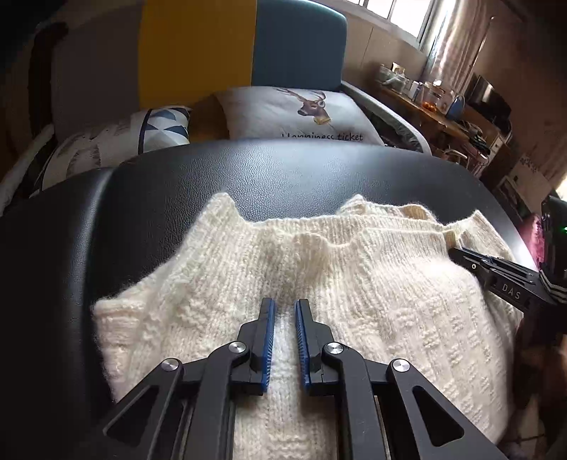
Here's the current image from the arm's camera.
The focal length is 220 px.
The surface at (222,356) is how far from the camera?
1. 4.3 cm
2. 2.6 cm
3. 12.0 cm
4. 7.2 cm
4.
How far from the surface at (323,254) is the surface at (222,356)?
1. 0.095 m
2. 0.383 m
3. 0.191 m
1.
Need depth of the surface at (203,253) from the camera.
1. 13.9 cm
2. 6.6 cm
1.
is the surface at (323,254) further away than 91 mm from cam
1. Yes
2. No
1.
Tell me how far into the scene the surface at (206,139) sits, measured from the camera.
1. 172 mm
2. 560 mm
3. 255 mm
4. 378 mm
2.
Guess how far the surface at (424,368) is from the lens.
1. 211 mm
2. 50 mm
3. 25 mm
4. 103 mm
4.
